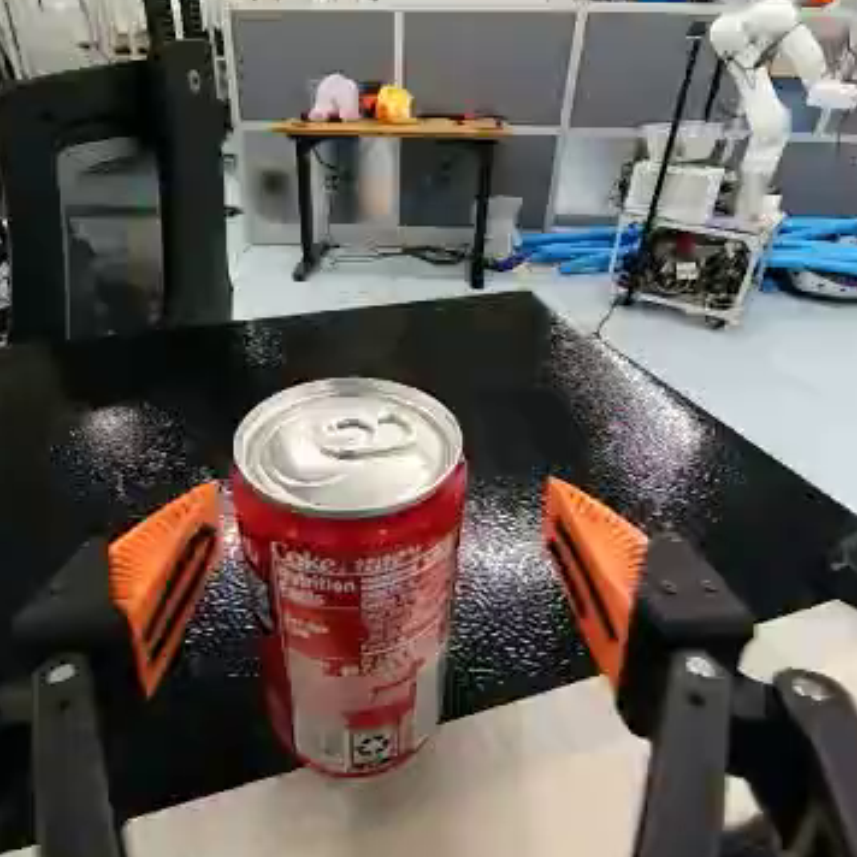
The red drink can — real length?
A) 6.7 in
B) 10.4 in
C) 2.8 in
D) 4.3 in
D
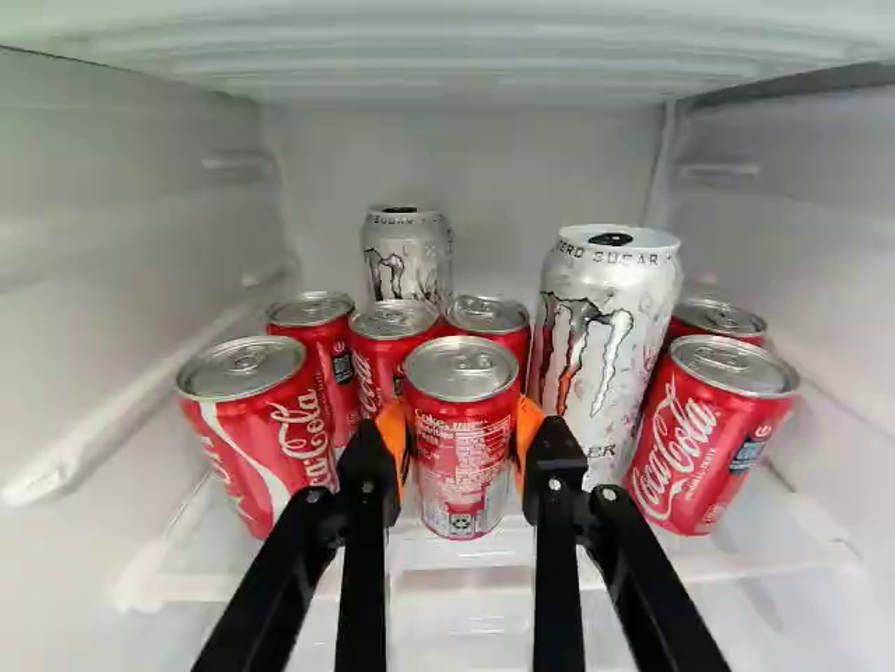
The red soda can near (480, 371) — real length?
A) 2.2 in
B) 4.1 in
B
